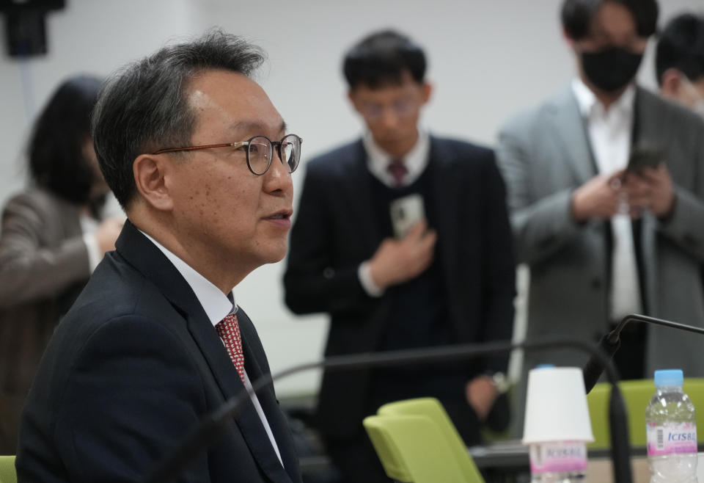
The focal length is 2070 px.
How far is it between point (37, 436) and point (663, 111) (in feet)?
13.3

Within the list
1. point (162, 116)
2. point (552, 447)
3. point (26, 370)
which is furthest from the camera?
point (26, 370)

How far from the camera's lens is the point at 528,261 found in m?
6.35

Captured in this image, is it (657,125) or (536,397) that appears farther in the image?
(657,125)

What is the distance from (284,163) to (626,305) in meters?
2.91

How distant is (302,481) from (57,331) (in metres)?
0.61

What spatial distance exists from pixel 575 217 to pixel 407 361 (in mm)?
4180

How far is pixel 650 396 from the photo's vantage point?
16.0 ft

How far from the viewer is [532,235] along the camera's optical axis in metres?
6.19

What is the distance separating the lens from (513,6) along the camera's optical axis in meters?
10.7

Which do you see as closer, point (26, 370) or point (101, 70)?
point (26, 370)

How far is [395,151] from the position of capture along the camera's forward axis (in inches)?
244

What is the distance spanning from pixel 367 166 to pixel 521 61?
4.59 meters

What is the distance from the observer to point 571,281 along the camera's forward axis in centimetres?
622

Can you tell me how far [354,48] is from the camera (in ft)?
20.8

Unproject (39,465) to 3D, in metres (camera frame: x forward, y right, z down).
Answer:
(2.75, -0.41, 0.30)

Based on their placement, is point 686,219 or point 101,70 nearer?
point 686,219

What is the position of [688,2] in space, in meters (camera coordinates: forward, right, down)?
(10.60, 1.72, -1.22)

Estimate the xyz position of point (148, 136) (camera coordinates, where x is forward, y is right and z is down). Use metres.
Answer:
(3.30, -0.32, -0.17)

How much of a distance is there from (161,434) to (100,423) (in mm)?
78

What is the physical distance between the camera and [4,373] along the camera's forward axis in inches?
236

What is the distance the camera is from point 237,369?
3282 millimetres

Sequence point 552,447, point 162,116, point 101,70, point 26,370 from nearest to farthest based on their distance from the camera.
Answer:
point 552,447 < point 162,116 < point 26,370 < point 101,70
